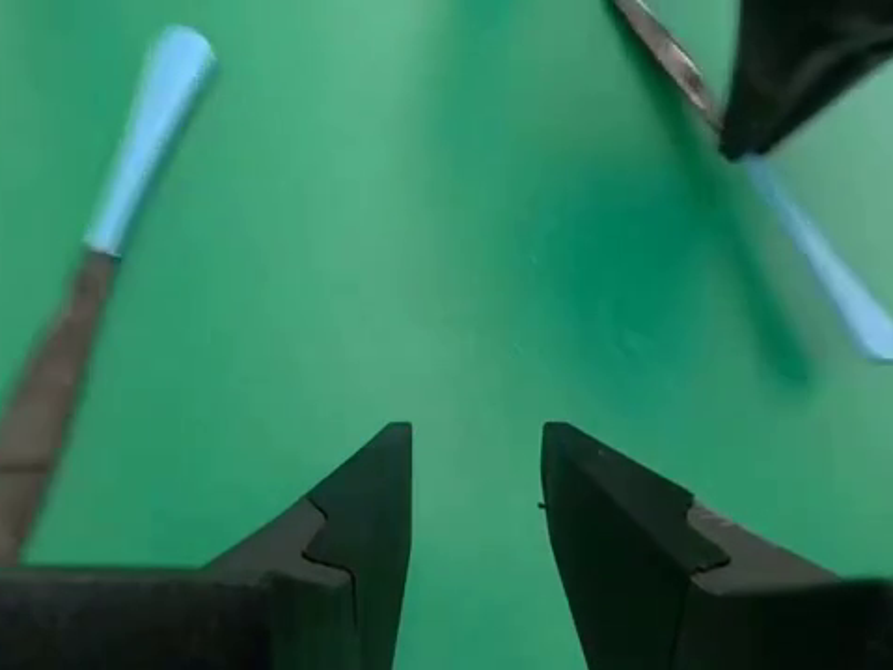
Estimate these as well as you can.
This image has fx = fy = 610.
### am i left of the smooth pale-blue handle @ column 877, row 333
yes

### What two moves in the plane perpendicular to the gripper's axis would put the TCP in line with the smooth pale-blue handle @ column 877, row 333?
right 0.177 m, down 0.029 m

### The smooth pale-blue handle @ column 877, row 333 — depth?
~0.247 m

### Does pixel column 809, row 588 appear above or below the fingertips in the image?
below

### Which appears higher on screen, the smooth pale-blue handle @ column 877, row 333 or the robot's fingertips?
the smooth pale-blue handle @ column 877, row 333

